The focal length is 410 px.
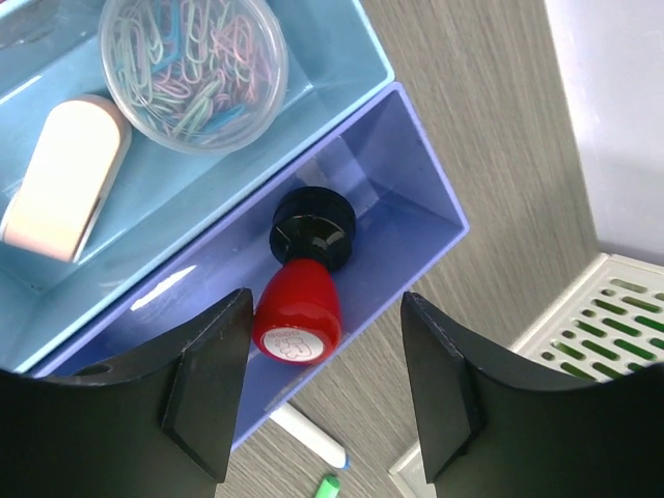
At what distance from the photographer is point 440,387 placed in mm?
94

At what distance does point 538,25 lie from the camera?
0.254m

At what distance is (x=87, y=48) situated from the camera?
0.158m

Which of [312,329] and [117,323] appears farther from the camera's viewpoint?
[117,323]

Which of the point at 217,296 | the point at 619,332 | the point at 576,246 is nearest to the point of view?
the point at 217,296

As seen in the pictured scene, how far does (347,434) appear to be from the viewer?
27.7cm

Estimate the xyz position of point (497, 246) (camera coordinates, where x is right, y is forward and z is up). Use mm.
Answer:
(117, 290, 2)

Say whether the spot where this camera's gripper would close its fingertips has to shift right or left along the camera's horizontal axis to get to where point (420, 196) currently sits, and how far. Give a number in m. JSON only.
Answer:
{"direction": "right", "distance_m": 0.043}

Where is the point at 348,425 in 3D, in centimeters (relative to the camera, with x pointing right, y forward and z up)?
(1.0, 27.5, -12.1)

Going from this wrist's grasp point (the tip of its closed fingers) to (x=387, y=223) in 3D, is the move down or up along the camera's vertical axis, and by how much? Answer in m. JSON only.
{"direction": "up", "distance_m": 0.031}

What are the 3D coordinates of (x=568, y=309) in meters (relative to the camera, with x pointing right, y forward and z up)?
(0.188, 0.324, -0.049)

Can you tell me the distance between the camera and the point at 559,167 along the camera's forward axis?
0.296m

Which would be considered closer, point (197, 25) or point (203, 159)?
point (197, 25)

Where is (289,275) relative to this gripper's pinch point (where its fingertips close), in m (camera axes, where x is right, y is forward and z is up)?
(-0.014, 0.007, 0.008)

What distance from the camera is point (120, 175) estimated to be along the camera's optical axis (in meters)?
0.177

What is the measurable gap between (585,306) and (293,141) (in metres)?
0.288

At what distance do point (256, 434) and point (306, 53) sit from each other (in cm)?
21.4

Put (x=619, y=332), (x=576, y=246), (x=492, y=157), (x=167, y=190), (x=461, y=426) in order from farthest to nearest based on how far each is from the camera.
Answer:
(x=576, y=246) → (x=619, y=332) → (x=492, y=157) → (x=167, y=190) → (x=461, y=426)

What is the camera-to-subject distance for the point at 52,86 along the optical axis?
15.7cm

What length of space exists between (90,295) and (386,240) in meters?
0.129

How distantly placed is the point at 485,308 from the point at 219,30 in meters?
0.253

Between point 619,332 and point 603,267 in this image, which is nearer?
point 619,332

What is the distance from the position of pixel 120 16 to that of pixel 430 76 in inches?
6.41

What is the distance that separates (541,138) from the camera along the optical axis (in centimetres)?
28.0

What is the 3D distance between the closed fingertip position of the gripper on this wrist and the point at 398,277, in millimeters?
43

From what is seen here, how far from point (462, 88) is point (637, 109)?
0.120 metres

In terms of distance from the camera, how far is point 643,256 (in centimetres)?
32.5
